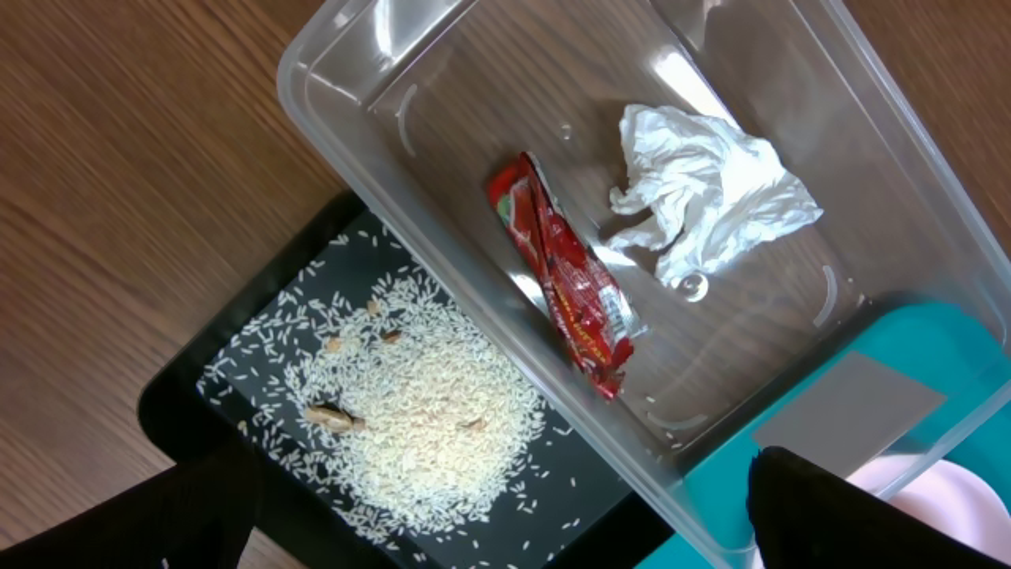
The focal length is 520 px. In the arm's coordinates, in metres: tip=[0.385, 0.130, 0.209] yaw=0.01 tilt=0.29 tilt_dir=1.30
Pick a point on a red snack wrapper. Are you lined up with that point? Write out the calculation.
Red snack wrapper: at (594, 318)
Where the gripper would land: (483, 314)
Offset right in the picture ≈ 0.064 m
Offset up in the picture ≈ -0.018 m
Picture right, in the arm's axes = (cos(yaw), sin(yaw)) = (cos(0.01), sin(0.01)) = (1.000, 0.010)
Picture up, in the arm's axes = (-sin(yaw), cos(yaw)) = (-0.010, 1.000)
Move = offset right × picture right + offset up × picture up = 0.064 × (1.000, 0.010) + (-0.018) × (-0.010, 1.000) = (0.064, -0.017) m
Goal = tip + move = (0.385, 0.130) + (0.064, -0.017) = (0.449, 0.113) m
Distance to move = √(0.064² + (-0.017)²) = 0.066 m
Lined up (within 0.02 m)? 0.066 ≥ 0.02, so no
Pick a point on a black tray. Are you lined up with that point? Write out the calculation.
Black tray: at (300, 522)
Where the gripper would land: (483, 314)
Offset right in the picture ≈ -0.112 m
Offset up in the picture ≈ -0.155 m
Picture right, in the arm's axes = (cos(yaw), sin(yaw)) = (cos(0.01), sin(0.01)) = (1.000, 0.010)
Picture up, in the arm's axes = (-sin(yaw), cos(yaw)) = (-0.010, 1.000)
Move = offset right × picture right + offset up × picture up = -0.112 × (1.000, 0.010) + (-0.155) × (-0.010, 1.000) = (-0.110, -0.156) m
Goal = tip + move = (0.385, 0.130) + (-0.110, -0.156) = (0.275, -0.026) m
Distance to move = √((-0.110)² + (-0.156)²) = 0.191 m
Lined up (within 0.02 m)? 0.191 ≥ 0.02, so no
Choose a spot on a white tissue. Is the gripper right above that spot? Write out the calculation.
White tissue: at (729, 203)
Where the gripper would land: (483, 314)
Offset right in the picture ≈ 0.126 m
Offset up in the picture ≈ 0.046 m
Picture right, in the arm's axes = (cos(yaw), sin(yaw)) = (cos(0.01), sin(0.01)) = (1.000, 0.010)
Picture up, in the arm's axes = (-sin(yaw), cos(yaw)) = (-0.010, 1.000)
Move = offset right × picture right + offset up × picture up = 0.126 × (1.000, 0.010) + 0.046 × (-0.010, 1.000) = (0.126, 0.047) m
Goal = tip + move = (0.385, 0.130) + (0.126, 0.047) = (0.511, 0.177) m
Distance to move = √(0.126² + 0.047²) = 0.134 m
Lined up (within 0.02 m)? 0.134 ≥ 0.02, so no
